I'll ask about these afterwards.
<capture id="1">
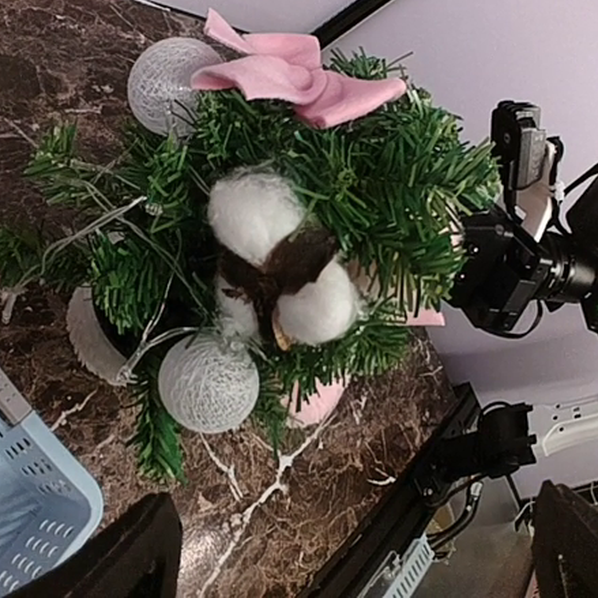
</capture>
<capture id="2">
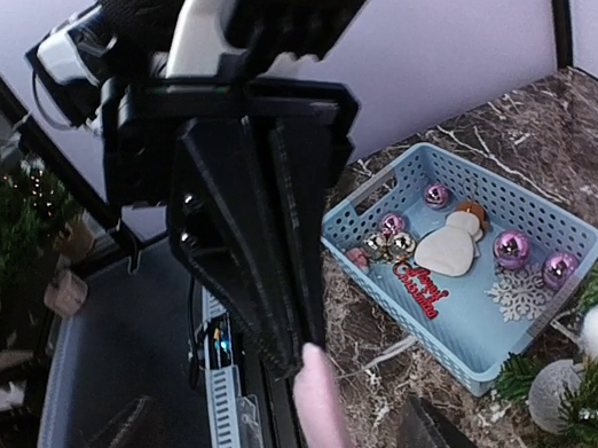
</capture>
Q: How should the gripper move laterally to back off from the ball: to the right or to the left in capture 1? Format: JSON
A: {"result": "right"}
